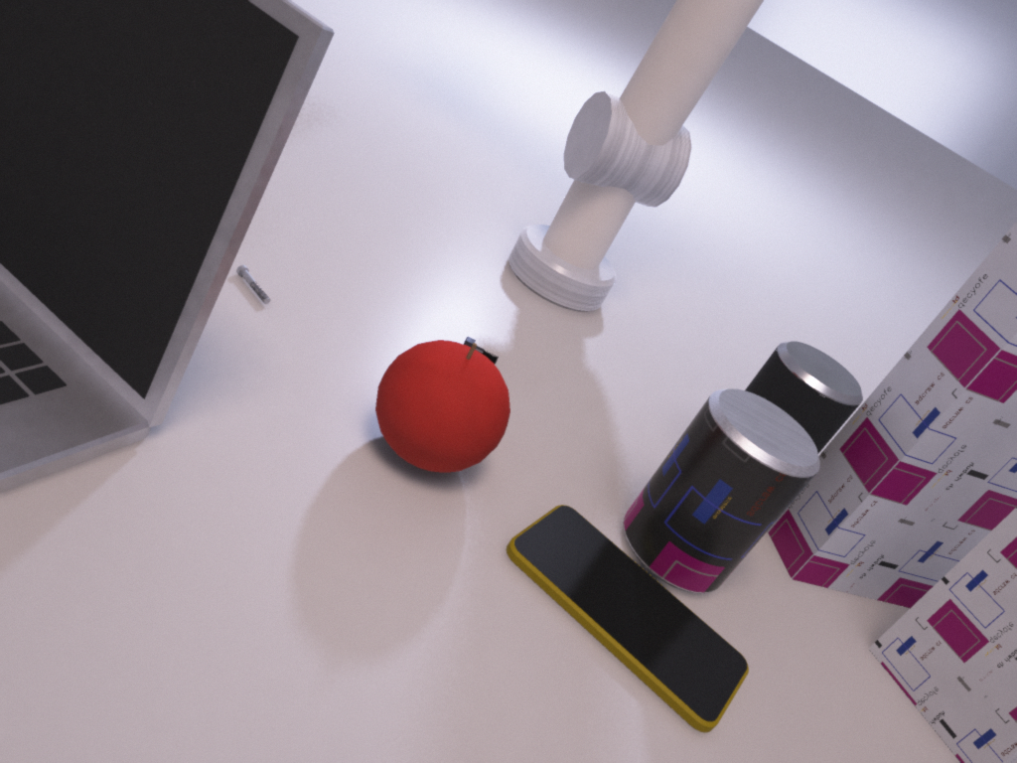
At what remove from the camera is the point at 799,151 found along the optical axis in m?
2.109

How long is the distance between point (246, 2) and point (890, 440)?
0.441 meters

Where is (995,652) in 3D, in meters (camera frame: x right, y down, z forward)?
(0.284, 0.158, 0.495)

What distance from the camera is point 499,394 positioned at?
480 millimetres

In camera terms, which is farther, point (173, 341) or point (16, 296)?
point (16, 296)

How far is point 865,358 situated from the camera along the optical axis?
104.1 centimetres

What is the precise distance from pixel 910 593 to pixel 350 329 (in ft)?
1.447

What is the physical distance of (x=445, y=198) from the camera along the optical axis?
854 millimetres

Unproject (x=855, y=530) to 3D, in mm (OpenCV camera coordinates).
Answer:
(229, 98, 560)

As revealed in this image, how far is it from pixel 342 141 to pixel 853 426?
558 millimetres

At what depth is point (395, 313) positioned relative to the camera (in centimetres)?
63.3

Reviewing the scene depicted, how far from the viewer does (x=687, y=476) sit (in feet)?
1.617

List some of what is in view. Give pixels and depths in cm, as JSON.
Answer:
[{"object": "phone", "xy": [632, 615], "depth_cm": 47.1}]

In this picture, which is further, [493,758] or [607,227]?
[607,227]

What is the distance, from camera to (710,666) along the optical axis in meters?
0.466

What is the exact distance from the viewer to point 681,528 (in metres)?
0.498

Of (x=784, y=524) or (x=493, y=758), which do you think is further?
(x=784, y=524)

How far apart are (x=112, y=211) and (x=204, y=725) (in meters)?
0.242
